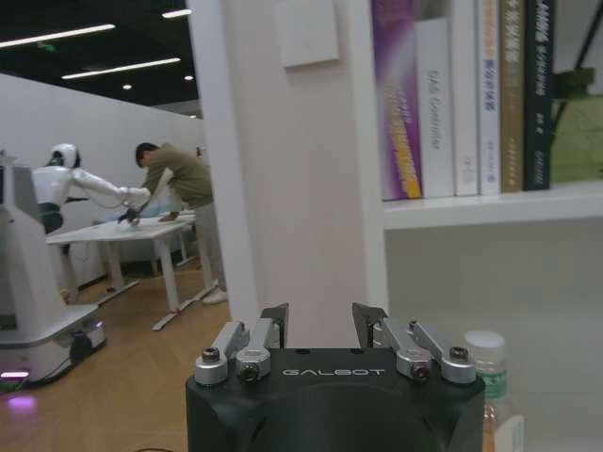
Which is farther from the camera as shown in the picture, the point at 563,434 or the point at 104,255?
the point at 104,255

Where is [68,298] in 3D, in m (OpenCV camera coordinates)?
(-1.982, 0.571, 3.109)

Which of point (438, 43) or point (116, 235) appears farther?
point (116, 235)

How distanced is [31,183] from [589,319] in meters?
2.578

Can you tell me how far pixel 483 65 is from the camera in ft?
1.122

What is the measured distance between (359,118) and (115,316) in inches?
130.53

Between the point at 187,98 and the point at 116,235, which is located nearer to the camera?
the point at 116,235

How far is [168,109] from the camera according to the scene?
581.1cm

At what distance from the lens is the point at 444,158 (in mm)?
367

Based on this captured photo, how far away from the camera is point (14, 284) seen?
2045 millimetres

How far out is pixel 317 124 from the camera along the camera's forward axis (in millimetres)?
570

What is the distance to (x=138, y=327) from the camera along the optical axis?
2.836 metres

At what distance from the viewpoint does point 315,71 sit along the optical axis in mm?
556

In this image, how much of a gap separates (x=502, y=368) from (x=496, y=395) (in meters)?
0.028

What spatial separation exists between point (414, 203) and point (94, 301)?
3709mm

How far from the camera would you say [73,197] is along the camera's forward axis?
2.772 m

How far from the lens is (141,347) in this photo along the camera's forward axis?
2501mm

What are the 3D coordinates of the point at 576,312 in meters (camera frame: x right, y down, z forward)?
(0.411, 0.122, 0.550)

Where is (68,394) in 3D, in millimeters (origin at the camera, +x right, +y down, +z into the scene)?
(-1303, 911, 2042)

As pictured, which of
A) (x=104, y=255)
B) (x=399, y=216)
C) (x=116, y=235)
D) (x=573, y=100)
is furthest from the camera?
(x=104, y=255)

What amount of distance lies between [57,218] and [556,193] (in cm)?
267.9

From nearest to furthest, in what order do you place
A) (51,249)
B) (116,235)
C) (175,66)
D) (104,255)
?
(116,235) → (51,249) → (104,255) → (175,66)

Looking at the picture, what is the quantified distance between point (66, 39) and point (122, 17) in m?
1.109
